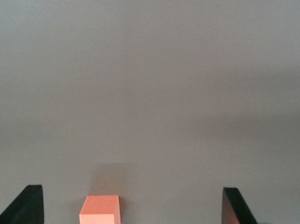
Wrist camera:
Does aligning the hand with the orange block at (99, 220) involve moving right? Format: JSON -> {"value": false}
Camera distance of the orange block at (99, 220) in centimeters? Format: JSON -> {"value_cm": 51.8}
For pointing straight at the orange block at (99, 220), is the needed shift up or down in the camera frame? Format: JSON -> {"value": "down"}
